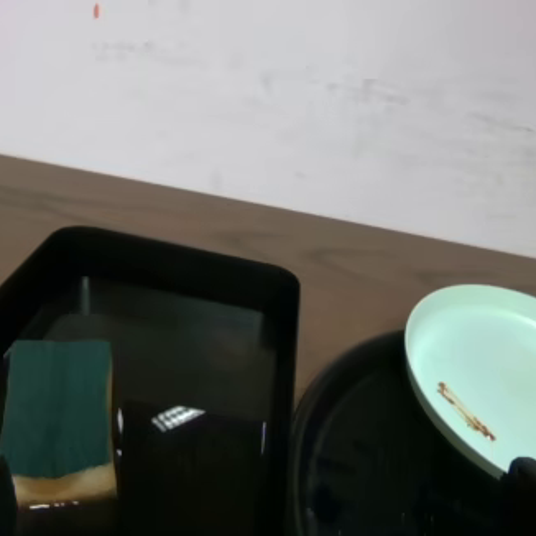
does the gripper need to shift right to line up with the sponge
True or false?
False
Which side of the fingers is the plate seen at column 533, row 388 on, and how far over? No need to be exact.
Roughly 8 in to the right.
the depth at the plate seen at column 533, row 388? No need to be exact.
Approximately 15 in.
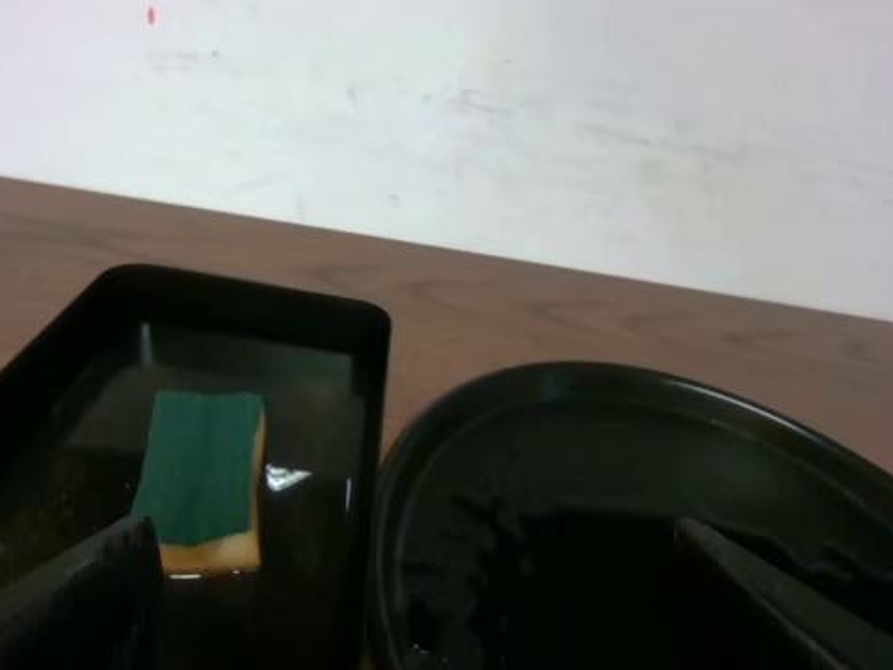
does the gripper need to shift right to line up with the sponge
True or false?
False
the depth at the sponge? No need to be exact.
Approximately 11 in.
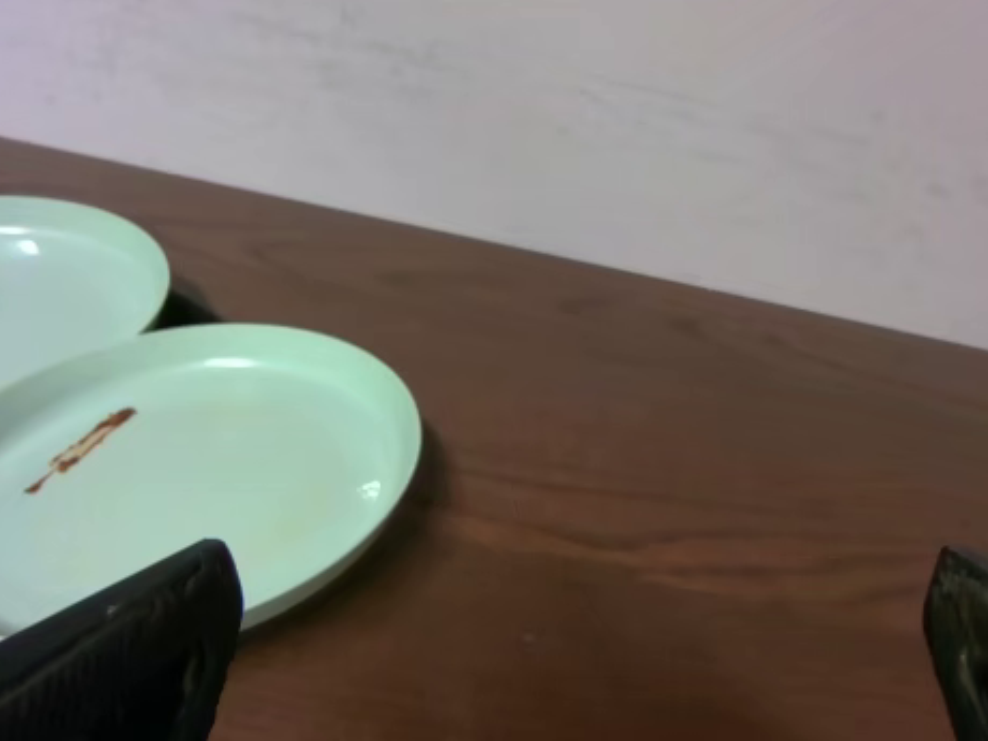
does the gripper need to shift right to line up with the plate seen at column 228, row 432
True or false?
False
the depth at the plate seen at column 228, row 432? No need to be exact.
Approximately 12 in.
